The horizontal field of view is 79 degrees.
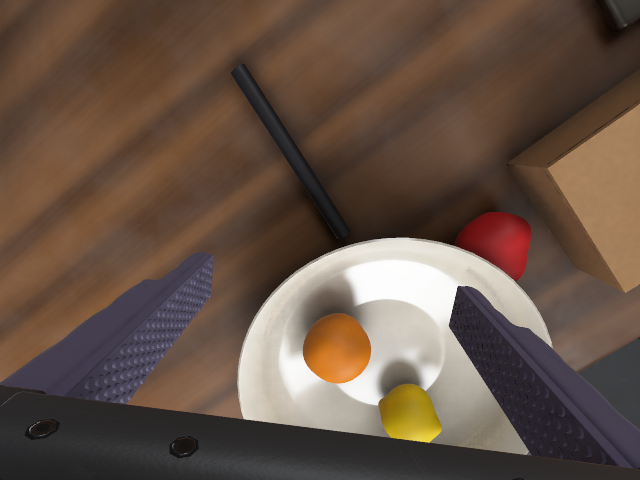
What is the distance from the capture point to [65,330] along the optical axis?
32.9 centimetres

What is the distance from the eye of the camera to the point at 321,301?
0.300m

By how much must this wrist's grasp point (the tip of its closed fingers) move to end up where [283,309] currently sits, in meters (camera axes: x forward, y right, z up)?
(0.084, -0.034, -0.025)

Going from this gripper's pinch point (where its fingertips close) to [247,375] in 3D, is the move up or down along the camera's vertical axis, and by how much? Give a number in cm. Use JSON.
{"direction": "down", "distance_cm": 7.1}

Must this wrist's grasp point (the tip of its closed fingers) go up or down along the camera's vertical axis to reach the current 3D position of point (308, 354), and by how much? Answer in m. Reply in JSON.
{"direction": "down", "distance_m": 0.055}

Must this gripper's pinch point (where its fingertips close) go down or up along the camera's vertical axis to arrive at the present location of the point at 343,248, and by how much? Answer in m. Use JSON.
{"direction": "up", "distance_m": 0.022}

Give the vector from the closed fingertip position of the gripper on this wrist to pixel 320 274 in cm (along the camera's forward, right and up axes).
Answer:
(7.9, -0.6, 0.2)

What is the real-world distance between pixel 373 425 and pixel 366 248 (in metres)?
0.168

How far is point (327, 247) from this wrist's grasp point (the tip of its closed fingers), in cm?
9.9

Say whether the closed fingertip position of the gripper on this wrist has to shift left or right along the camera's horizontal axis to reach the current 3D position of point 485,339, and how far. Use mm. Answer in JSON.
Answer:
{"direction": "right", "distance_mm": 63}

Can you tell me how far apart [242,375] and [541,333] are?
206mm

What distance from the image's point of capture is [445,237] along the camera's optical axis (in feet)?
0.980

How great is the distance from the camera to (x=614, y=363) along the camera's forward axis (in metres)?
0.873

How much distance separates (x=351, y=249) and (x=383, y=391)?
0.147m

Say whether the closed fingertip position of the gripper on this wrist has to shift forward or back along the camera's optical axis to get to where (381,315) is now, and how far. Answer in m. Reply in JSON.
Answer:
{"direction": "forward", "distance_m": 0.102}

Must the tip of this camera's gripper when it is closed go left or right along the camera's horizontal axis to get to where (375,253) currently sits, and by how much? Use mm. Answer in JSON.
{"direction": "right", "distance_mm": 33}

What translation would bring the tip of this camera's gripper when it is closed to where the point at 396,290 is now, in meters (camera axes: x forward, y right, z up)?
(0.094, 0.053, -0.012)

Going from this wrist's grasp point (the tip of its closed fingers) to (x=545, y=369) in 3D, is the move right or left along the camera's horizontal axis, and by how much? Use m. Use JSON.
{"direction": "right", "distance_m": 0.067}

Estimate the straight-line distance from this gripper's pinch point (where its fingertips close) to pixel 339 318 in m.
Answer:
0.080

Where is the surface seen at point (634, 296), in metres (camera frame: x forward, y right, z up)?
(0.305, 0.248, -0.045)
